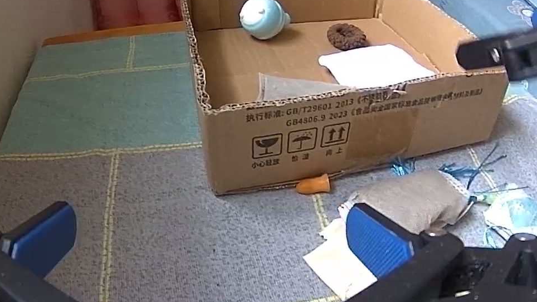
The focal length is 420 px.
**If the grey pouch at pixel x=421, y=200 and the pale blue toy swapped places, which way would the pale blue toy have to move across the image, left or right?
1) right
2) left**
1)

**If the pale blue toy and the grey pouch swapped places, which one would move leftward in the picture, the grey pouch or the pale blue toy?
1) the pale blue toy
2) the grey pouch**
2)

**After exchanging the positions of the pale blue toy and the grey pouch, would the camera see the grey pouch as the more distant of the two?
1) yes
2) no**
1)

**Towing the pale blue toy and the grey pouch away from the lens together, is the pale blue toy the trailing one?
1) no
2) yes**
1)

